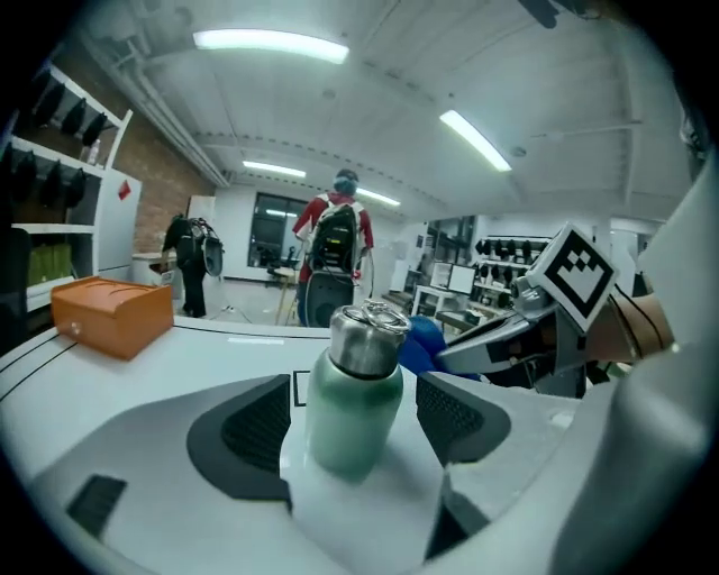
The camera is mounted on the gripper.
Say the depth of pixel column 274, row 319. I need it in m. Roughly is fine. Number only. 2.30
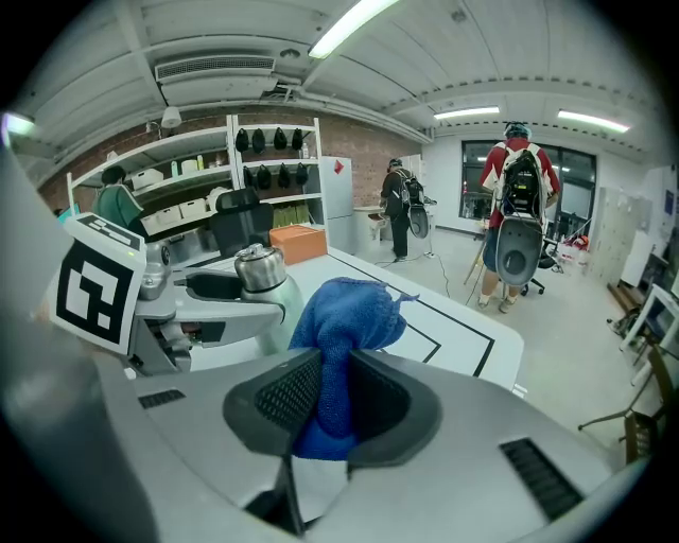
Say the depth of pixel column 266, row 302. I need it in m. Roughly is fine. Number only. 0.14
